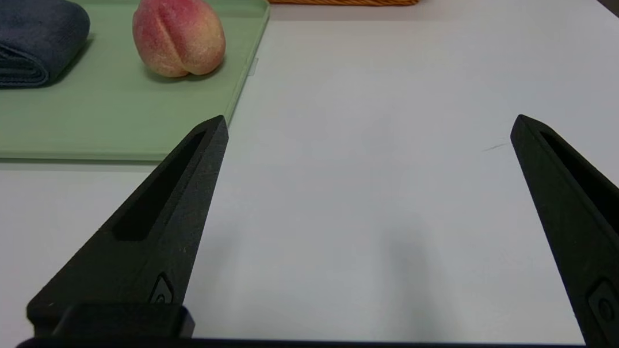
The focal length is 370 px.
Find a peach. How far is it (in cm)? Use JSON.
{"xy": [178, 29], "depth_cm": 29.0}
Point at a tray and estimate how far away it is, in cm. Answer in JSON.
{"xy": [117, 113], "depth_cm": 29.7}
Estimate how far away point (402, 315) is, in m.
0.183
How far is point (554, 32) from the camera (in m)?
0.403
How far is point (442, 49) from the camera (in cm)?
37.6
